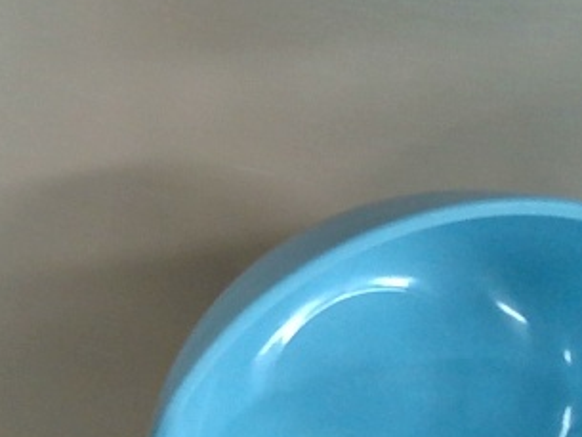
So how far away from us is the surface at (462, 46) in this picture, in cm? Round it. 25 cm
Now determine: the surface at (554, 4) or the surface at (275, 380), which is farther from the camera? the surface at (554, 4)
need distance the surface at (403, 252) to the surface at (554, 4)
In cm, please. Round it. 12 cm
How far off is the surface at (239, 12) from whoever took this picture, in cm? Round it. 23 cm
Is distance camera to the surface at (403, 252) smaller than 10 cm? nope
